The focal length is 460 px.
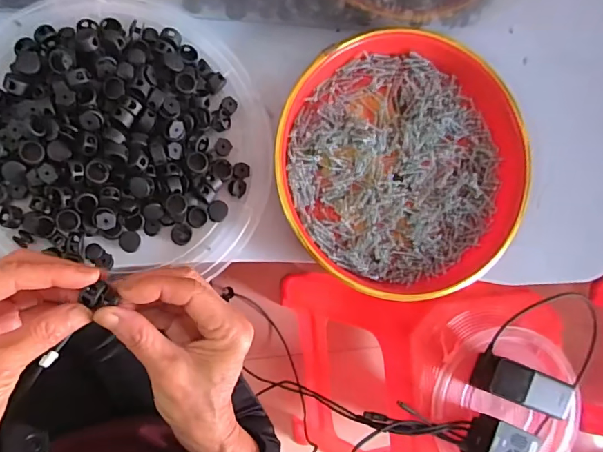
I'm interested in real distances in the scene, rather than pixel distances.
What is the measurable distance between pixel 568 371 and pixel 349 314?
0.334m

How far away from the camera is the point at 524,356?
757mm

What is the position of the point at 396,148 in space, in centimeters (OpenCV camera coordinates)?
(7.8, -6.4, 42.7)

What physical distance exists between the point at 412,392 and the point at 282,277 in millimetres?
487

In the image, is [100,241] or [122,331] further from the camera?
[100,241]

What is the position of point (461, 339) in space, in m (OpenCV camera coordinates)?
(0.231, 0.171, 0.716)

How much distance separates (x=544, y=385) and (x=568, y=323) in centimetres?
13.4

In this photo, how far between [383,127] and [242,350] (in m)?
0.243

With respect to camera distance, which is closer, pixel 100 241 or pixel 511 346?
pixel 100 241

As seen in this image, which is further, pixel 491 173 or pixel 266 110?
pixel 491 173

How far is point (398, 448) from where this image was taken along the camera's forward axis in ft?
2.328

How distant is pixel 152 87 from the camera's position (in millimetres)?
350

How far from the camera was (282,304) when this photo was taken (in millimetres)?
1100

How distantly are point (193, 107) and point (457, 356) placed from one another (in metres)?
0.542

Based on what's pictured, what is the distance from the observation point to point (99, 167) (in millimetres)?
331

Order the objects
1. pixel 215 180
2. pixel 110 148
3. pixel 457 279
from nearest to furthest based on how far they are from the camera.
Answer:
1. pixel 110 148
2. pixel 215 180
3. pixel 457 279

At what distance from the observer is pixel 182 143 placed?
36.1cm

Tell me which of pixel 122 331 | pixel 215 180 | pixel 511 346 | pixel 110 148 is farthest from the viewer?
pixel 511 346

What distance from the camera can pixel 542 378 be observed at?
0.677 meters

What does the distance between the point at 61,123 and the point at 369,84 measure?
0.843 ft

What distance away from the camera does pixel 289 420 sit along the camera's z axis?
3.586ft

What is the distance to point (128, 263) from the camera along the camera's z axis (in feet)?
1.149

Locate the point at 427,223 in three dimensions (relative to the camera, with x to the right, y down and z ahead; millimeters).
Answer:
(106, 0, 427)
